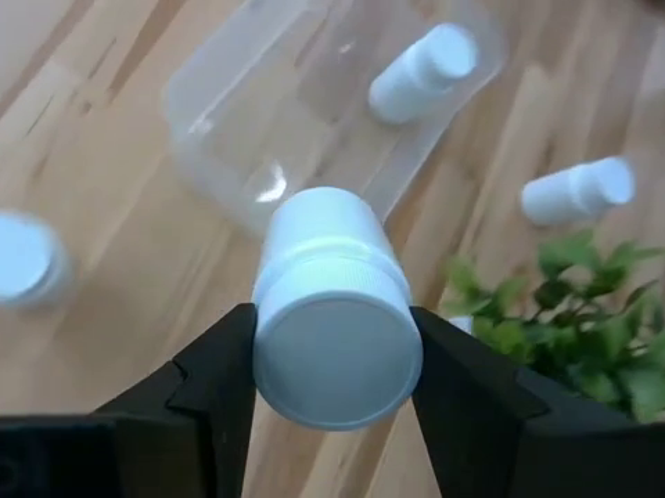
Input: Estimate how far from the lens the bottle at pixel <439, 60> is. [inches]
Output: 11.0 inches
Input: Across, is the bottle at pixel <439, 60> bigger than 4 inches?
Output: Nope
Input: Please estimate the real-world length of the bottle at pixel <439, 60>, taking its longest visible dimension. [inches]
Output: 3.2 inches
